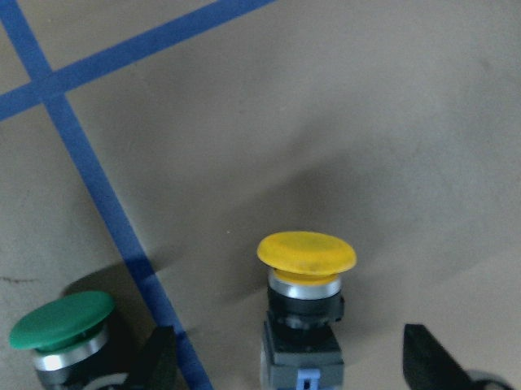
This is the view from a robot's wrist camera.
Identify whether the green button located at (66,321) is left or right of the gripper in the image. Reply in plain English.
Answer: Relative to the end effector, the green button located at (66,321) falls on the left.
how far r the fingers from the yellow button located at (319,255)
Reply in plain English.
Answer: From the end effector fingertips to the yellow button located at (319,255) it is 40mm.
